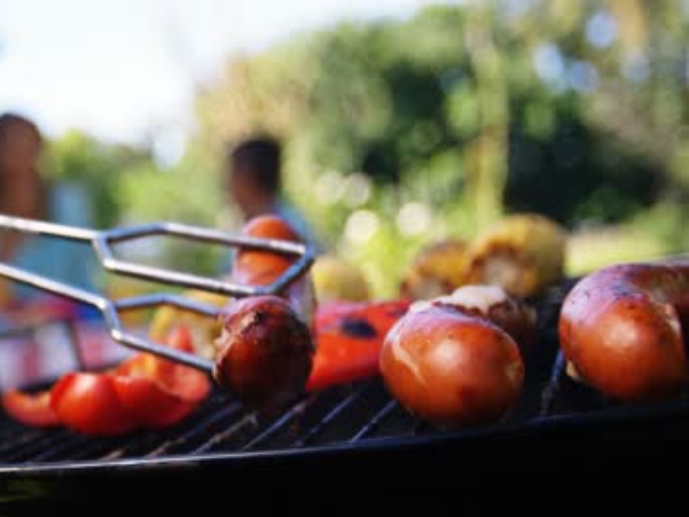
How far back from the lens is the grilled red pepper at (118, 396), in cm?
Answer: 79 cm
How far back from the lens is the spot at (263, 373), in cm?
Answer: 68 cm
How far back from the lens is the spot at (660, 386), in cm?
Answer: 65 cm
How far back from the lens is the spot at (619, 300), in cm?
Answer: 67 cm
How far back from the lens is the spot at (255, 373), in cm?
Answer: 68 cm
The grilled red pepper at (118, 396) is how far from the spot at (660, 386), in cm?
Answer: 31 cm
